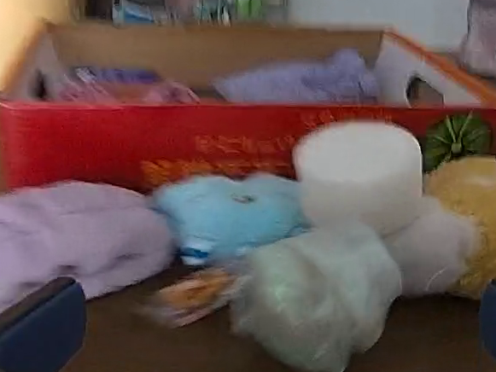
Q1. Choose false or true: the blue puff at (226,208) is to the left of the mint puff at (320,293).
1: false
2: true
A1. 2

Q2. If this picture were rotated 180 degrees, would the blue puff at (226,208) end up to the left or right of the white foam disc?
1: left
2: right
A2. 2

Q3. Scanning upward from the bottom edge of the image, which of the white foam disc or the mint puff at (320,293) do you hit first?
1: the white foam disc
2: the mint puff
A3. 2

